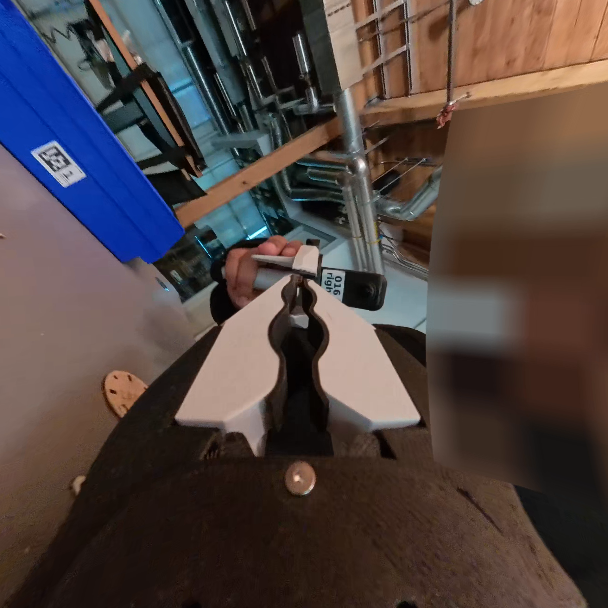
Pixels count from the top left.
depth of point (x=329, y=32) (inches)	79.2
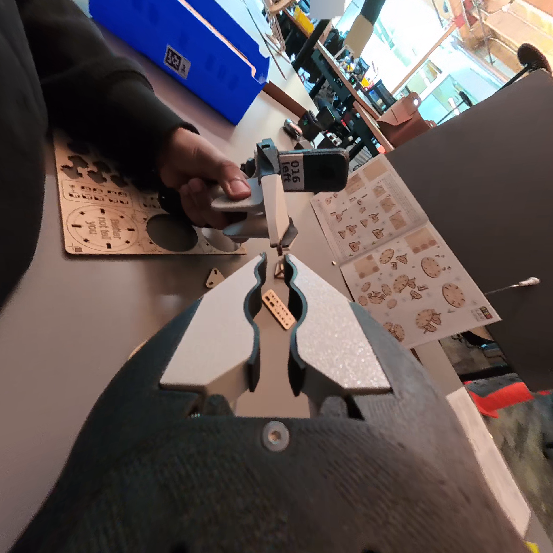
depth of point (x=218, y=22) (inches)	19.6
